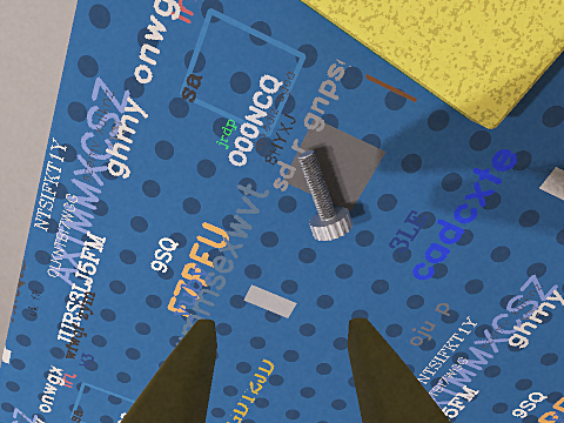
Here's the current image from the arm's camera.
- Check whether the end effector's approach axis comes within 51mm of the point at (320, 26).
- No.
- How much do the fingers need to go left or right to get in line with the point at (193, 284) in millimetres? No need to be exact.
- Left 46mm.
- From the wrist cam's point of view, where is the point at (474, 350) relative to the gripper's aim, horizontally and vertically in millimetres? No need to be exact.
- Right 109mm, down 91mm.
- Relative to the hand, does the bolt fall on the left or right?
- Right.
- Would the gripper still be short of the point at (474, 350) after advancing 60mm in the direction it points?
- Yes.
